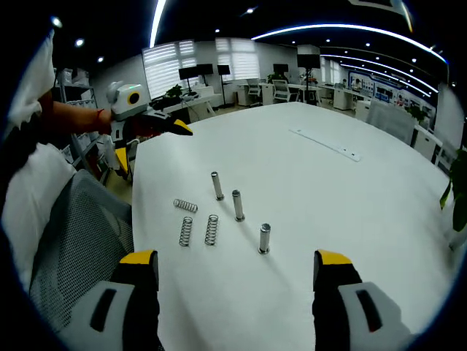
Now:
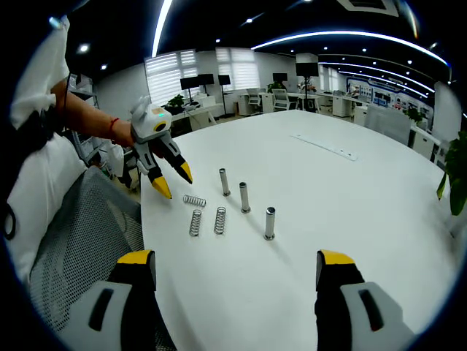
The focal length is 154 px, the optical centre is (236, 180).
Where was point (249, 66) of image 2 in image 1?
[250, 57]
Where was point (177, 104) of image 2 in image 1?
[175, 94]
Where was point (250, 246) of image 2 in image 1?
[242, 260]
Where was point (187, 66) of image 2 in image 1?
[185, 57]
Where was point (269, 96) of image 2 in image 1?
[269, 87]
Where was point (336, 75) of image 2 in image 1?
[338, 68]
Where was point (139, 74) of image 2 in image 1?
[136, 65]
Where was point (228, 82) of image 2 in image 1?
[228, 73]
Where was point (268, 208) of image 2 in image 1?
[263, 225]
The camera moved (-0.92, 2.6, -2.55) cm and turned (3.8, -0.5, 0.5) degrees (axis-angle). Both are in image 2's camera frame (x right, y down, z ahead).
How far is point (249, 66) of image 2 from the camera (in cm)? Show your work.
Match in image 1: (250, 57)
Lens distortion: too large to triangulate
Estimated depth ≈ 440.9 cm
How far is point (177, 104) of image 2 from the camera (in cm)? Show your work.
Match in image 1: (175, 94)
Lens distortion: too large to triangulate
Estimated depth ≈ 269.8 cm
